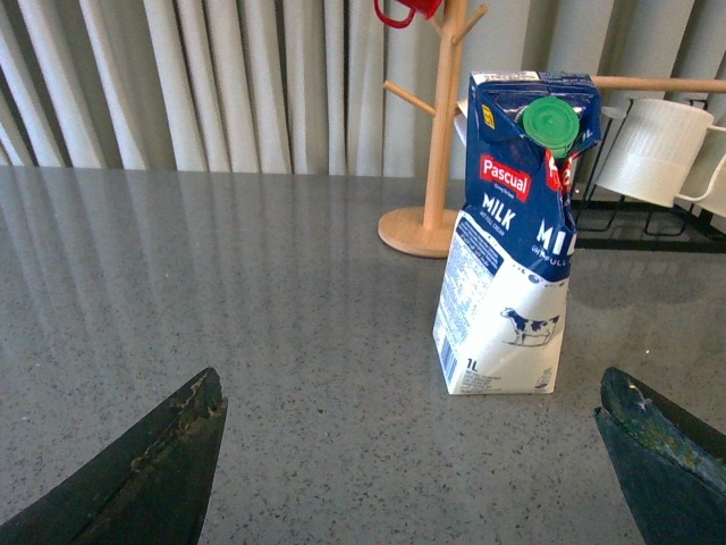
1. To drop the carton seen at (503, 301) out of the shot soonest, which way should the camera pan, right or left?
Left
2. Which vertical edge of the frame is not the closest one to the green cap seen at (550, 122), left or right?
Left
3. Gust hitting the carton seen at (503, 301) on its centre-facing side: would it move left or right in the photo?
Right
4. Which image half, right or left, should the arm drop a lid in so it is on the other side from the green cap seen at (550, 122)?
Left
